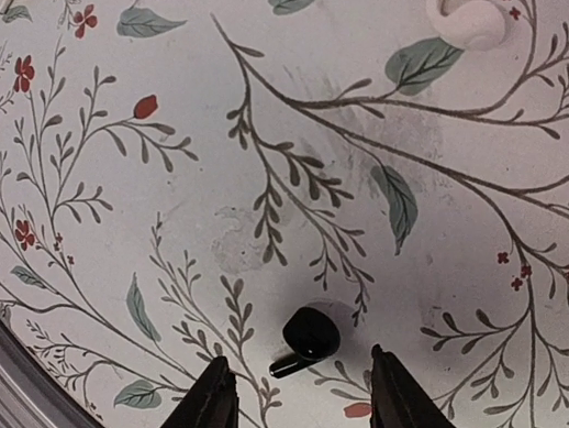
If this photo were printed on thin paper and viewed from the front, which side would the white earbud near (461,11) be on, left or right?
right
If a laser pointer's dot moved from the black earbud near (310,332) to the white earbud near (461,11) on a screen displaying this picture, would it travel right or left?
right
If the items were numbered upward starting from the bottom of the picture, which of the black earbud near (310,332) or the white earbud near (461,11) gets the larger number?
the white earbud
